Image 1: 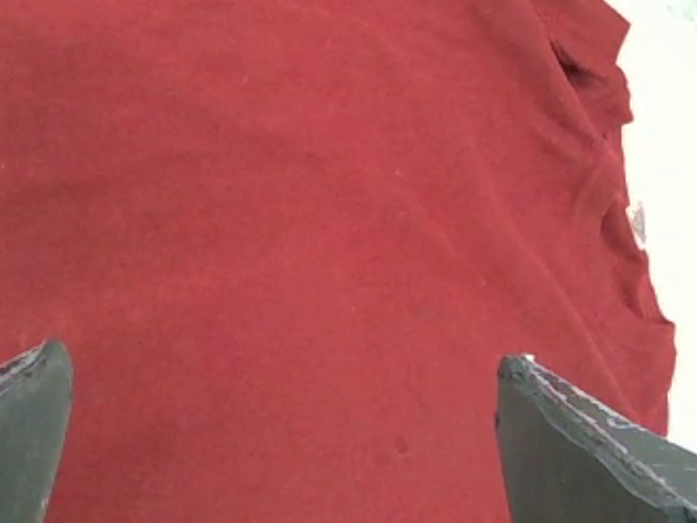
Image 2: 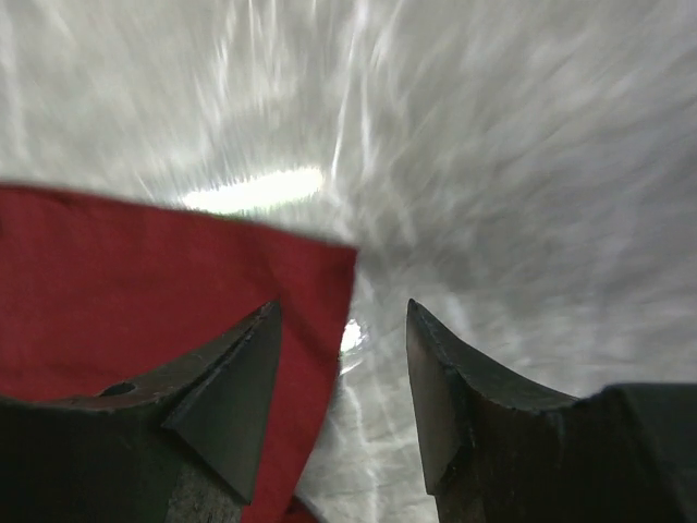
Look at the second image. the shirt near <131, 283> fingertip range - 11cm
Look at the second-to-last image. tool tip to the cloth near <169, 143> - 26cm
